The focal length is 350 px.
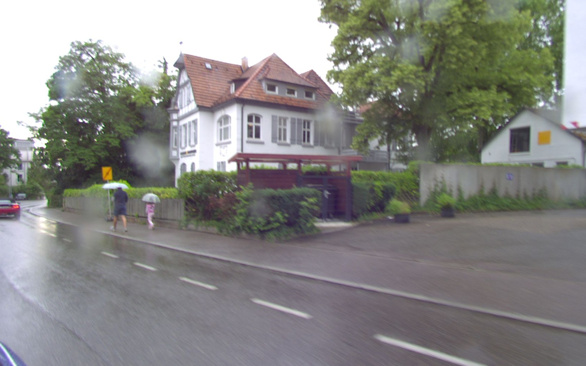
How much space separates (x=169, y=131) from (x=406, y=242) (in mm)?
28323

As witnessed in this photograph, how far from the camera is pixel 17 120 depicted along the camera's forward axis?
30.5 metres

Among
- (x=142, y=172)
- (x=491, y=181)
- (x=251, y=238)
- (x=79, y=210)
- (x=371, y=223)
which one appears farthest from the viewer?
(x=142, y=172)

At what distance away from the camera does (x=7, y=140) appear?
61.1 m

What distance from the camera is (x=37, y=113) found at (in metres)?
31.0

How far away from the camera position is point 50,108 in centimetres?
3227

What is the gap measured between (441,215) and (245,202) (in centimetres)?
828

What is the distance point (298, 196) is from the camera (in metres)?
10.4

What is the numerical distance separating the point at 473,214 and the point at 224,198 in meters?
10.2

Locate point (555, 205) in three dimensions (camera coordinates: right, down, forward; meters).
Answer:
(13.13, 1.09, 17.61)

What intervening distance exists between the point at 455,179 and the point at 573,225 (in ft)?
22.6

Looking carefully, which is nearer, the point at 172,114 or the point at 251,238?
the point at 251,238

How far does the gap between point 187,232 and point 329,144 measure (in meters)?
19.2

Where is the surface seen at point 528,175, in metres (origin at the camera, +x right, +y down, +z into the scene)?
(11.86, -0.37, 17.77)

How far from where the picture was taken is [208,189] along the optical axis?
12586 mm

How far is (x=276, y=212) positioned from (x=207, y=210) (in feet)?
13.8

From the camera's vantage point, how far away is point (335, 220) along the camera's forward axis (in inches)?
498

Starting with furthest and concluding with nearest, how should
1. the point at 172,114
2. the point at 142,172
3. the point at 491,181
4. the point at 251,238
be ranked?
1. the point at 142,172
2. the point at 172,114
3. the point at 491,181
4. the point at 251,238

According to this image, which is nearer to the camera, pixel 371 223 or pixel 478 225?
pixel 478 225

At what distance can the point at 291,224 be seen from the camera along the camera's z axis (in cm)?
1059

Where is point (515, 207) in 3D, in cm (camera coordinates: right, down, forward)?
(1067, 116, 1687)

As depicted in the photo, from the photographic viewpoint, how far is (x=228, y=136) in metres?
26.2

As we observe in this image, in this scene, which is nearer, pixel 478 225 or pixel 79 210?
pixel 478 225
